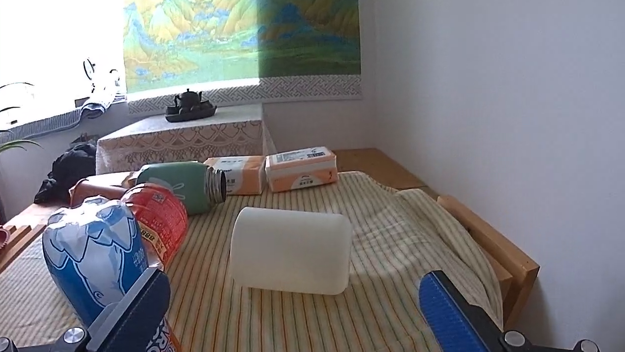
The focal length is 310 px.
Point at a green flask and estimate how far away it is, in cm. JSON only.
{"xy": [188, 187], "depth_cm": 39.7}
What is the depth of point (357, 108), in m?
1.83
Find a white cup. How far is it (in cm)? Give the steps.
Location: (292, 251)
Edge pixels: (230, 246), (351, 255)
Size in the image = sqrt((351 - 230)^2 + (255 - 246)^2) = 121 px
Physical size: about 9.8 cm
Distance from the camera = focal length * physical size / size in the image = 310 * 9.8 / 121 = 25.1 cm
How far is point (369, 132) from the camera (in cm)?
189.1
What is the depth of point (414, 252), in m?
0.30
